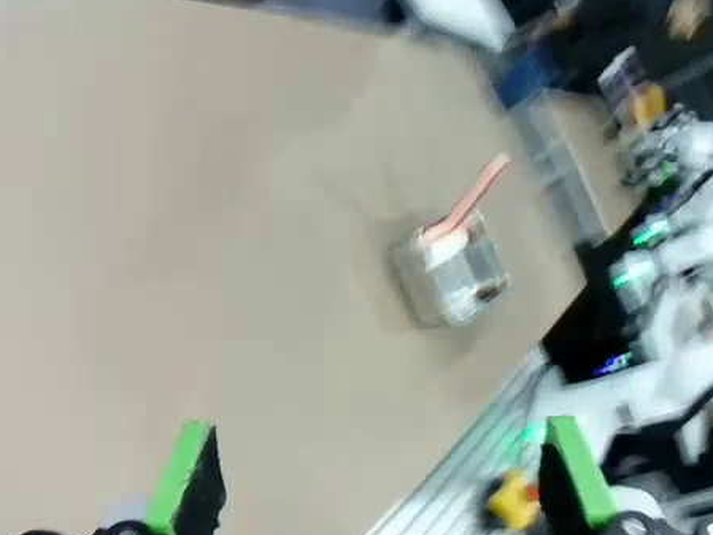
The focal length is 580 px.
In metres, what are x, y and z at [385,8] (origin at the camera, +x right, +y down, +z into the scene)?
(0.160, -1.518, 3.157)

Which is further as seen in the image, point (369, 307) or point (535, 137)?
point (535, 137)

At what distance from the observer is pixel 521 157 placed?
1.208 metres

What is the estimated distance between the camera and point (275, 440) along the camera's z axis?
1.558ft

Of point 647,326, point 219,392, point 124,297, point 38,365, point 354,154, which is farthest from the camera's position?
point 647,326

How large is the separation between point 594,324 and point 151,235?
1834 mm

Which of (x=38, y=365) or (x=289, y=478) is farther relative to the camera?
(x=289, y=478)

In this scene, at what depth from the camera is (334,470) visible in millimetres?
508

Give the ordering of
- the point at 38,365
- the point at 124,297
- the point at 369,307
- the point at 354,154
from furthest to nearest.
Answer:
the point at 354,154, the point at 369,307, the point at 124,297, the point at 38,365

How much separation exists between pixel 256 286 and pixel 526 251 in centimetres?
63.8

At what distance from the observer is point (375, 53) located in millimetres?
880

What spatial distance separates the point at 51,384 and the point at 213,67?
0.382 metres

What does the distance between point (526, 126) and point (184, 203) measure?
6.349 ft

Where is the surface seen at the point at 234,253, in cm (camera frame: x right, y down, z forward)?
(-11.2, -1.3, 52.0)

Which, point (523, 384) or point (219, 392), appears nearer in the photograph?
point (219, 392)

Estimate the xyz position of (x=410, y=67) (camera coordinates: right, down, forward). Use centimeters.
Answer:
(9.2, -34.7, 95.9)

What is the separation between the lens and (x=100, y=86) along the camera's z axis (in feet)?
1.535

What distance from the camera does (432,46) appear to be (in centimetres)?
107.8

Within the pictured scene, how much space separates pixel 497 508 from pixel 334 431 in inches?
19.19

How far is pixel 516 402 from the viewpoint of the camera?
3.545 ft

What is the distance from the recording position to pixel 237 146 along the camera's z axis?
572mm

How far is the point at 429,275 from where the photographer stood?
64.9cm

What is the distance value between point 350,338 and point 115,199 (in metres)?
0.274
